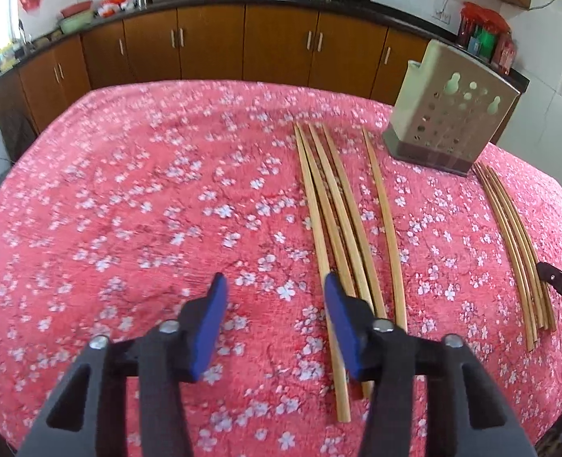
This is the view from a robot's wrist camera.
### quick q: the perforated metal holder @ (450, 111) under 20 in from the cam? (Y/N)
Y.

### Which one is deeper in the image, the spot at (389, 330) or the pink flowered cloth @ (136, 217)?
pink flowered cloth @ (136, 217)

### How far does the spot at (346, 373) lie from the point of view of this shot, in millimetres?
123

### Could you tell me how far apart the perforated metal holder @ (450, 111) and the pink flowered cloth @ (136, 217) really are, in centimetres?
32

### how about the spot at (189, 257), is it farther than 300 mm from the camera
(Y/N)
N.

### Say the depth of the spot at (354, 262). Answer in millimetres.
167

